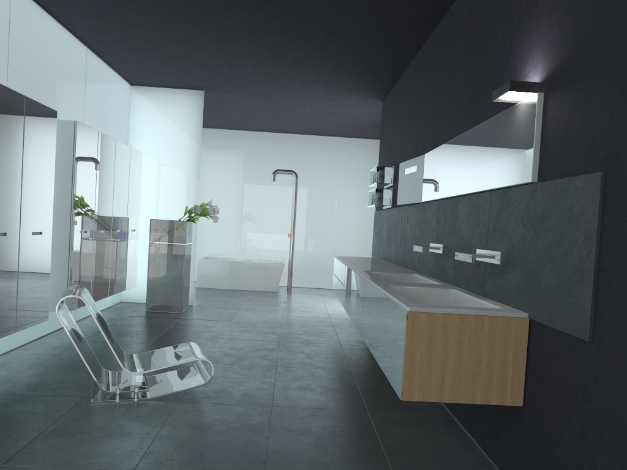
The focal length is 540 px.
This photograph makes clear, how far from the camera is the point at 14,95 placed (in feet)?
15.8

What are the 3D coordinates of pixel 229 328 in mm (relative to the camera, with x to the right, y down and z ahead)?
(-1190, 1169, 7728)

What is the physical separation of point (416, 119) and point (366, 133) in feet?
20.3

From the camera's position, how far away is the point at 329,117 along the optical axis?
36.7ft

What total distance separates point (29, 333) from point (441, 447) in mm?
4791

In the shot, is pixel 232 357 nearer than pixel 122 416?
No

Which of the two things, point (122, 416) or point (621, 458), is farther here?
point (122, 416)

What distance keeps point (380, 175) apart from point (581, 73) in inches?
205

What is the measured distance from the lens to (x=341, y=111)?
10476 millimetres

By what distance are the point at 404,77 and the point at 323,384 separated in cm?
457

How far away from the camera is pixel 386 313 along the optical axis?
3.83m

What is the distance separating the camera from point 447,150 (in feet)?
16.7

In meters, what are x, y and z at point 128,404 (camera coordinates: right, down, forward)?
(-1.49, 1.27, 4.37)

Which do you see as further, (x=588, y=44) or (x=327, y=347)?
(x=327, y=347)

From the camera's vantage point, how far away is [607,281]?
2466 mm

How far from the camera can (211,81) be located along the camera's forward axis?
8817 millimetres

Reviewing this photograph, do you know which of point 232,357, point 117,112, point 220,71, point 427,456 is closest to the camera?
point 427,456

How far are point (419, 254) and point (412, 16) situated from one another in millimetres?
2527

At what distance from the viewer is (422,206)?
237 inches

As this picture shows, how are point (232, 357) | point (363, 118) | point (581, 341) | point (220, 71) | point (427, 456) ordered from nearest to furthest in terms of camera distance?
1. point (581, 341)
2. point (427, 456)
3. point (232, 357)
4. point (220, 71)
5. point (363, 118)

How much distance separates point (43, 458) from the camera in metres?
3.33

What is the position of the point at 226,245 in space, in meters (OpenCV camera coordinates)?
(-2.13, -0.03, 13.36)

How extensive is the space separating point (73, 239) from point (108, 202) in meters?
1.23
